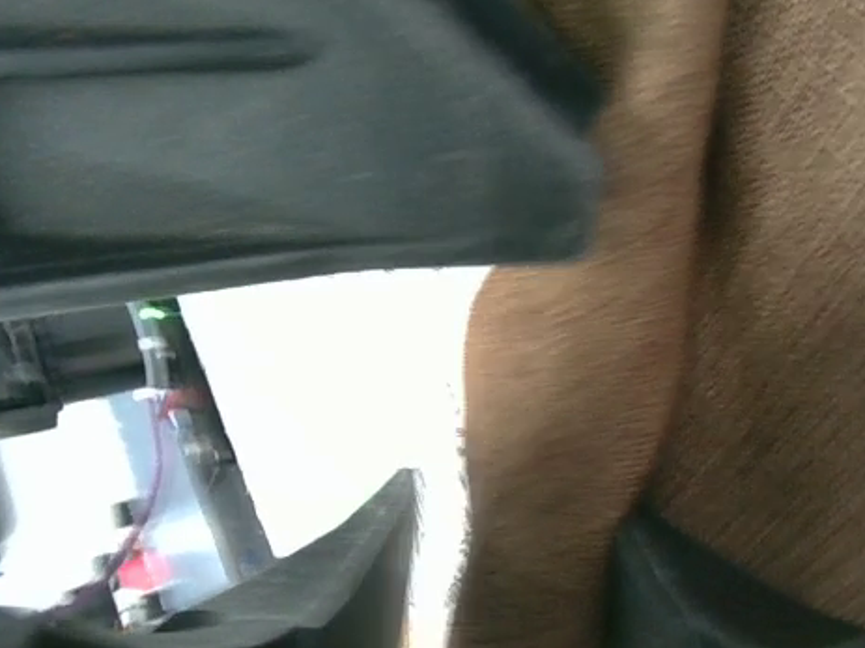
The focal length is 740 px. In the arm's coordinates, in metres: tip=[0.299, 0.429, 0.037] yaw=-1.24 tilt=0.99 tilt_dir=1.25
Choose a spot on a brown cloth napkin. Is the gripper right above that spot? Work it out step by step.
Brown cloth napkin: pixel (826, 342)
Spot straight below the gripper: (556, 466)
Gap right in the image ≈ 0.056 m
Gap up in the image ≈ 0.039 m
Image right, in the arm's axes = (cos(yaw), sin(yaw)) = (cos(-1.24), sin(-1.24)) = (0.325, -0.946)
Image up, in the arm's axes = (-sin(yaw), cos(yaw)) = (0.946, 0.325)
Move = gap right · image right + gap up · image up = 0.056 · (0.325, -0.946) + 0.039 · (0.946, 0.325) = (0.055, -0.040) m
New position = tip + move = (0.299, 0.429) + (0.055, -0.040) = (0.354, 0.389) m
Length of the move = √(0.055² + (-0.040)²) = 0.068 m
Lined up (within 0.02 m)? 0.068 ≥ 0.02, so no
